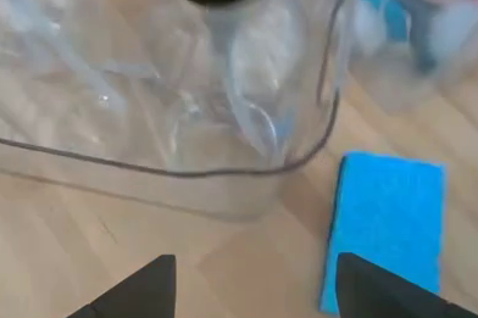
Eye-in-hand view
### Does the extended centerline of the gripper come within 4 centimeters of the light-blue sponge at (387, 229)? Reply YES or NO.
NO.

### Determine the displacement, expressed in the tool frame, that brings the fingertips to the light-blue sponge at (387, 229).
Right by 8.9 centimeters, down by 4.4 centimeters, forward by 12.2 centimeters.

